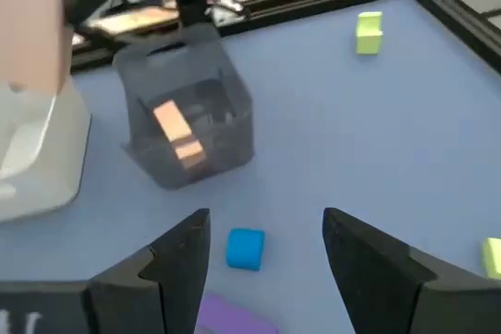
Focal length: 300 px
Distance from the claw tips to the blue cube is estimated at 6.8 inches.
